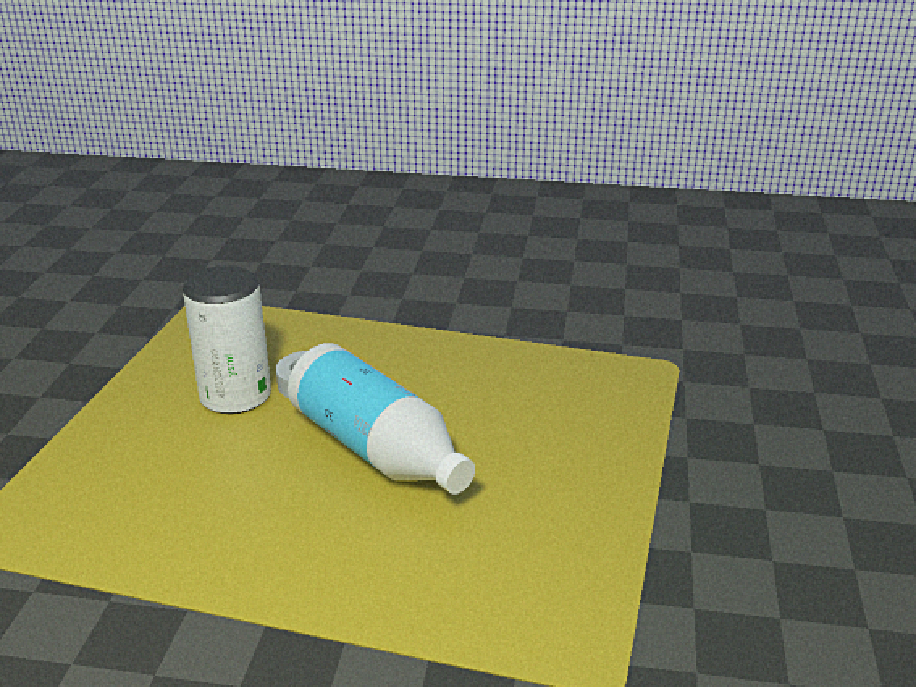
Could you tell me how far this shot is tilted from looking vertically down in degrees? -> 59
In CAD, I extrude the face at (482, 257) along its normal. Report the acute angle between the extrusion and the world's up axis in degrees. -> 0
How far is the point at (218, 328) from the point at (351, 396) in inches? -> 5.3
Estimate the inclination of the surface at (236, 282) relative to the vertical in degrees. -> 90
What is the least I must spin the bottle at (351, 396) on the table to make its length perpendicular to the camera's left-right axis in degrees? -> 42
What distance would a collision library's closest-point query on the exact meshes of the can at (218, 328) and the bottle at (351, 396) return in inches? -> 1.5
